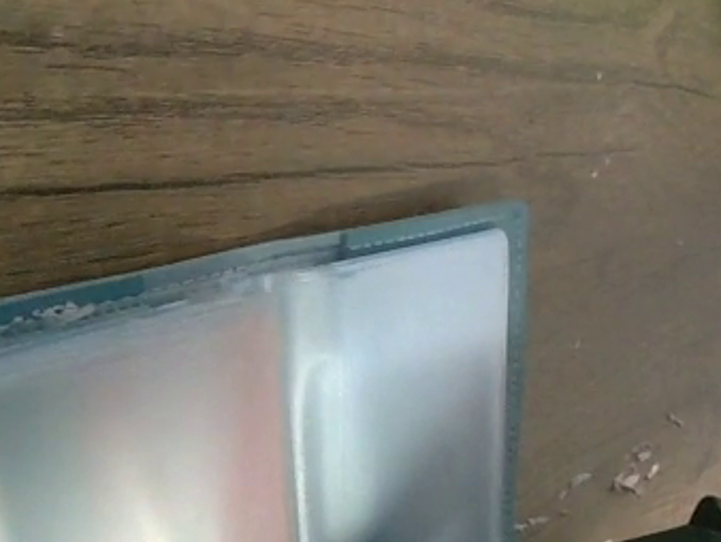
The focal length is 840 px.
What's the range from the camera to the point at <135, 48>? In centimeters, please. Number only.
12.7
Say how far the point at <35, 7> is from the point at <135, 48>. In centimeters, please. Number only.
1.6
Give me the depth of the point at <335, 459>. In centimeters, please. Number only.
15.3
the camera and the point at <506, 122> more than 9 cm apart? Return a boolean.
True
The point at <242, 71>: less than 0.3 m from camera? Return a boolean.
True
